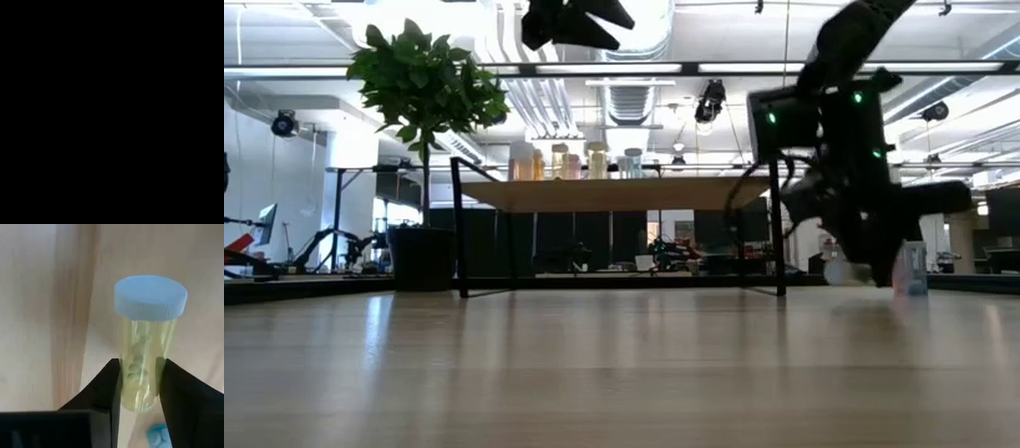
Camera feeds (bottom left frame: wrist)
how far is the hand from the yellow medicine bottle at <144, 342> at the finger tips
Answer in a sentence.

The distance from the fingertips to the yellow medicine bottle at <144, 342> is 2.4 centimetres.

